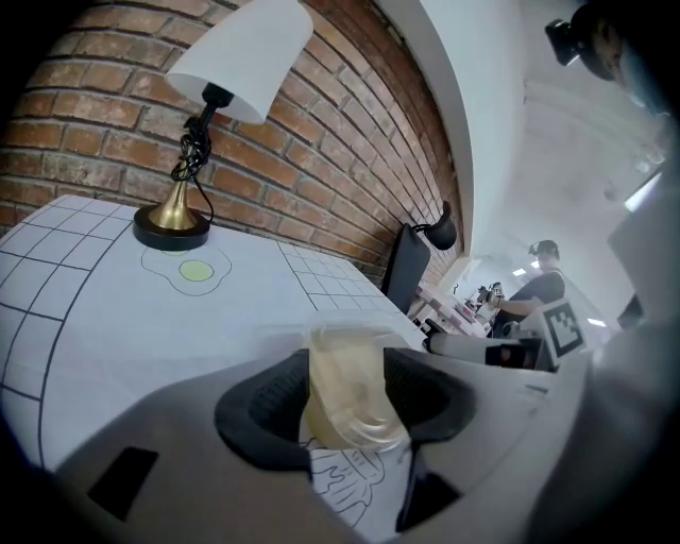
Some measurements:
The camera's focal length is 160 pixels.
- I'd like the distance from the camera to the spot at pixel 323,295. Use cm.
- The spot at pixel 323,295 sits about 30.1 cm away.
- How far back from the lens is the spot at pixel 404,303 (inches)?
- Looks like 32.5 in.
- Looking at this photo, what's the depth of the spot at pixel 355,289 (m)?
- The spot at pixel 355,289 sits about 0.410 m away.
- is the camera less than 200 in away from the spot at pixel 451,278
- Yes.
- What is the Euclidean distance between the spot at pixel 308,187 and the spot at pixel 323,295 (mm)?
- Just about 284 mm.
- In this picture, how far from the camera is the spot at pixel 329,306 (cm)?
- The camera is 28.2 cm from the spot at pixel 329,306.
